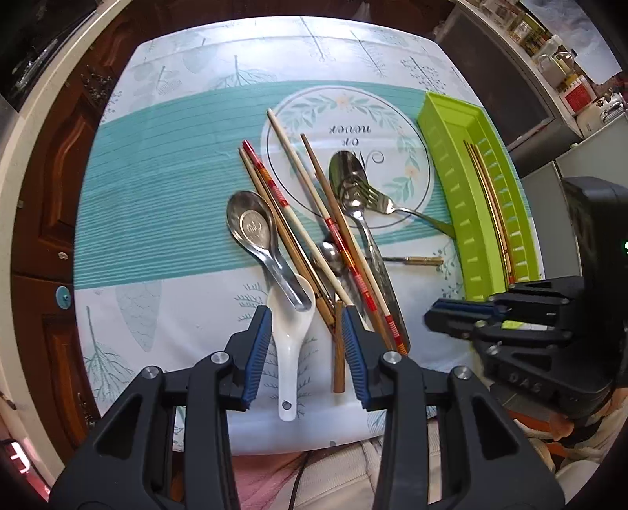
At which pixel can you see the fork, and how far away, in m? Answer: (377, 200), 0.233 metres
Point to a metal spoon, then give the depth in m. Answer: (345, 157), 0.215 metres
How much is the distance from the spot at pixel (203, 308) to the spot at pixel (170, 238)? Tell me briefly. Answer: Around 0.074 metres, point to point.
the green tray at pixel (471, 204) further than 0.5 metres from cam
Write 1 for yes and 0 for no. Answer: 0
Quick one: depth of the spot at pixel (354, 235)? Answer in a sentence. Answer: The spot at pixel (354, 235) sits about 0.226 metres away.
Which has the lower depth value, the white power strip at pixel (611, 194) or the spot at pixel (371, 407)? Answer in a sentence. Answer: I don't see the white power strip anywhere in the frame.
